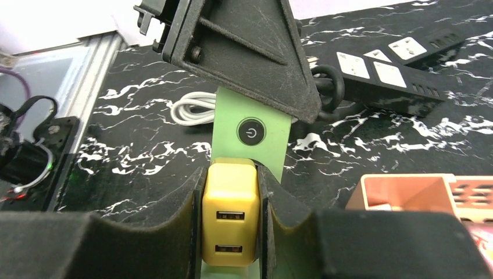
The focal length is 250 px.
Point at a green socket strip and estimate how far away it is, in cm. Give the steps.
Pixel: (250, 133)
Endpoints: (214, 123), (287, 146)
Apparent size = √((287 - 214)² + (146 - 123)²) = 77 px
Real size ≈ 4.4 cm
Distance = focal length × real size / apparent size = 250 × 4.4 / 77 = 14.3 cm
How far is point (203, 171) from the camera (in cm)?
12.9
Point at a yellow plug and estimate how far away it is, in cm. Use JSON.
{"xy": [231, 199], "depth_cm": 10.6}
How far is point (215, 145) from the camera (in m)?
0.146
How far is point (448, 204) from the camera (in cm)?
19.0
